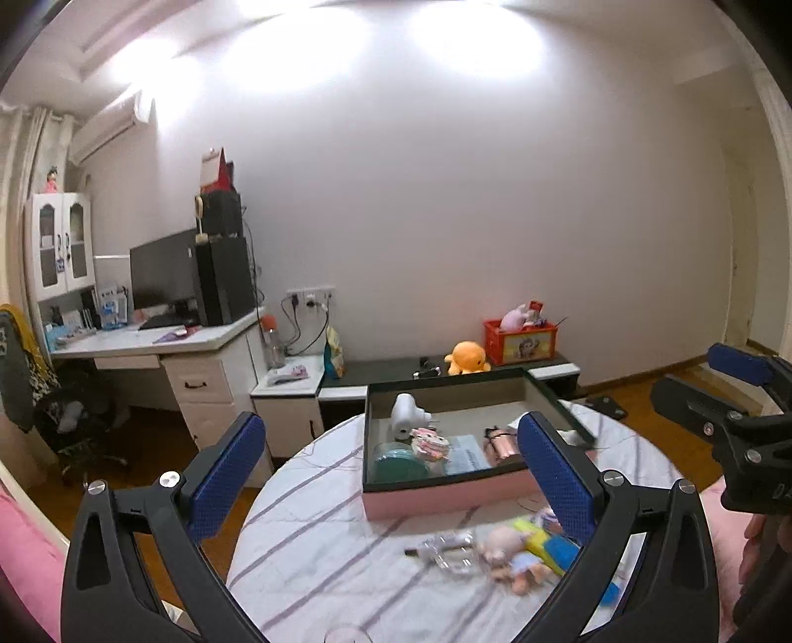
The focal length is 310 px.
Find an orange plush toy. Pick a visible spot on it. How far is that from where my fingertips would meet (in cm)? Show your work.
Where the fingertips would meet: pixel (387, 405), depth ≈ 13.1 cm
Orange plush toy: pixel (469, 358), depth ≈ 123.7 cm
Forward = object depth − fingertip depth = 123.7 − 13.1 = 110.6 cm
Right of the fingertips ≈ 33.7 cm
Down from the fingertips ≈ 10.1 cm
Distance = √(forward² + right² + down²) = √(110.6² + 33.7² + 10.1²) = 116.1 cm
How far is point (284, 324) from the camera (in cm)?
147.8
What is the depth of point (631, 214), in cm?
134.5
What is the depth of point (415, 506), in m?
0.28
